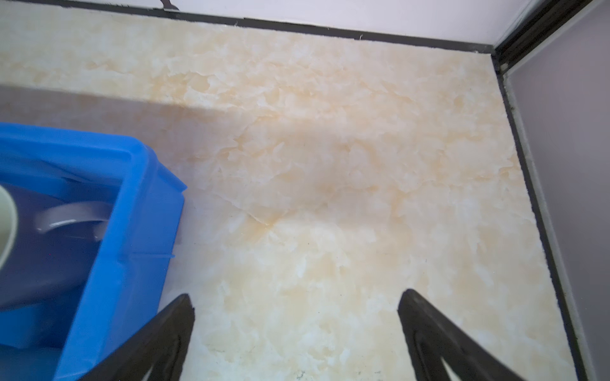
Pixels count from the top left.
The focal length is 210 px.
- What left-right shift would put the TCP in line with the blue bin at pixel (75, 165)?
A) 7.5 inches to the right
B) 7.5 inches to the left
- B
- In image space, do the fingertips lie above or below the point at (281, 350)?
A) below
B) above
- B
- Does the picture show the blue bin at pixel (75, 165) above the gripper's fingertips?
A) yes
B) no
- A
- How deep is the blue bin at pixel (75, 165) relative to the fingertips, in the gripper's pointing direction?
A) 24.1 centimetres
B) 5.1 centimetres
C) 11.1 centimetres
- C
